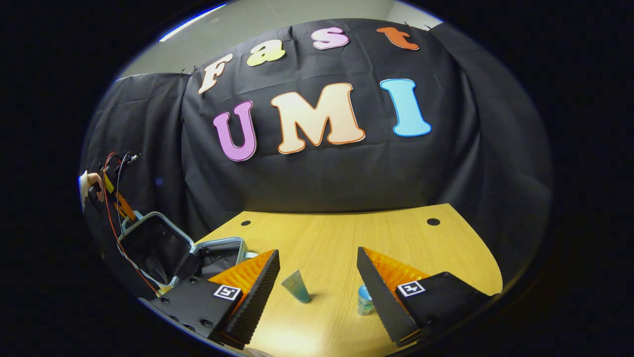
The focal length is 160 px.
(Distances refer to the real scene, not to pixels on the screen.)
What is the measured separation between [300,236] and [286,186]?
265 millimetres

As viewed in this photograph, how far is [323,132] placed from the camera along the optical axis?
0.603m

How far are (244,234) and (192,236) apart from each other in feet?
1.998

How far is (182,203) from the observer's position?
77.8 centimetres

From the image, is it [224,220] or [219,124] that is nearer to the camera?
[219,124]

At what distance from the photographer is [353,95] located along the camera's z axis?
53.8 centimetres

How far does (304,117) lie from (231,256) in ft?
2.173

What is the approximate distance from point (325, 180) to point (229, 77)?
2.836ft

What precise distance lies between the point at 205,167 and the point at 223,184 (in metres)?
0.184

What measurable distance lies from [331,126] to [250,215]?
25.24 inches

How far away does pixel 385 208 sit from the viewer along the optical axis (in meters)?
0.640

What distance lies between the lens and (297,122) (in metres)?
0.610

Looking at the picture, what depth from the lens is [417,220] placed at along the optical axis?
1.695 feet

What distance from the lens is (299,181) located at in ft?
2.242

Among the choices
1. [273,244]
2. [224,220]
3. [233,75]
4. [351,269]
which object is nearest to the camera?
[351,269]

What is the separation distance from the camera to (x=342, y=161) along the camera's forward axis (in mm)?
621

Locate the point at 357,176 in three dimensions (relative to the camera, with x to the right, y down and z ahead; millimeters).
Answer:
(167, -36, 625)

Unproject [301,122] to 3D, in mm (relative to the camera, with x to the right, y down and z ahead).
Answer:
(-58, -287, 608)

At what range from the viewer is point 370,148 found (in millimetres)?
583

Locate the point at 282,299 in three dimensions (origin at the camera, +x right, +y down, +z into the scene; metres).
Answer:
(-0.084, 0.322, 0.286)

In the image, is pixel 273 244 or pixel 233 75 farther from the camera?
pixel 233 75

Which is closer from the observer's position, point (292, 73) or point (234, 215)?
point (292, 73)

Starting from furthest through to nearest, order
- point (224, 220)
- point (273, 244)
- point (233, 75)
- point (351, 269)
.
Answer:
point (224, 220), point (233, 75), point (273, 244), point (351, 269)
